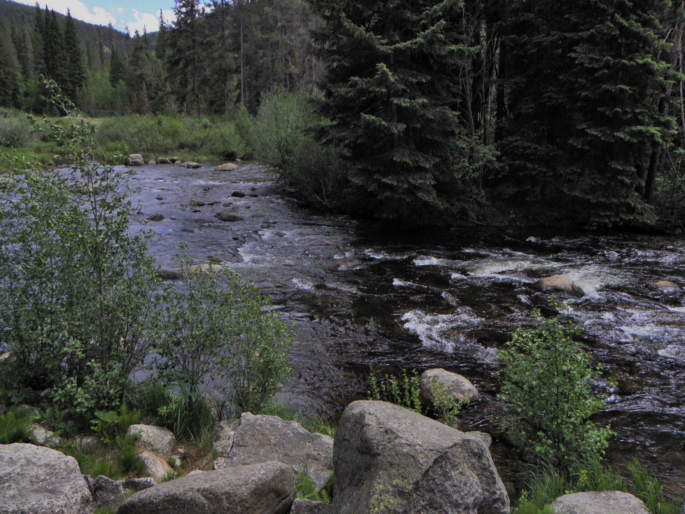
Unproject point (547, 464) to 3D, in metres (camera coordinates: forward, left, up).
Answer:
(5.37, -2.31, -2.34)

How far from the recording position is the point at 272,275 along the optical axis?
1309cm

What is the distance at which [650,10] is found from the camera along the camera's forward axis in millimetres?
15125

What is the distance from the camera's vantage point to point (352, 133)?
56.1 feet

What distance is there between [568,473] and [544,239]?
12.7 metres

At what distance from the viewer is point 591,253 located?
14828mm

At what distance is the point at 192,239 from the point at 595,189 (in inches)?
555

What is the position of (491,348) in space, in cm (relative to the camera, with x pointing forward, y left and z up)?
(913, -286, -176)

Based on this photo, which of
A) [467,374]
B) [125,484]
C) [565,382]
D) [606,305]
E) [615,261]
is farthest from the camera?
[615,261]

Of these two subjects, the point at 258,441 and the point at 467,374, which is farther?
the point at 467,374

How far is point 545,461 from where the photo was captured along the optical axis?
17.8 feet

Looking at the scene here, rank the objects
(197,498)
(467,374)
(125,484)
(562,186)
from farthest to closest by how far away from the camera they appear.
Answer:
(562,186) → (467,374) → (125,484) → (197,498)

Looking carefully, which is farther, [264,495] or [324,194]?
[324,194]

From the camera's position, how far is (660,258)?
45.9 feet

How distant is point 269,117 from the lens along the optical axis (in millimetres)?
24172

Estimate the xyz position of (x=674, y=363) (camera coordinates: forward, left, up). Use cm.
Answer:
(833, -581, -186)

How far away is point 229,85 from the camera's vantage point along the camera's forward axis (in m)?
60.2

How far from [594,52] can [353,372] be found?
45.8 feet

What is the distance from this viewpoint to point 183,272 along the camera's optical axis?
19.6 feet

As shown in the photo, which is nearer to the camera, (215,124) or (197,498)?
(197,498)

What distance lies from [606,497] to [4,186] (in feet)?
23.5

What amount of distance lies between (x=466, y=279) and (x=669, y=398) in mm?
6027

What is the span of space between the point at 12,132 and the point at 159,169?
1263 cm
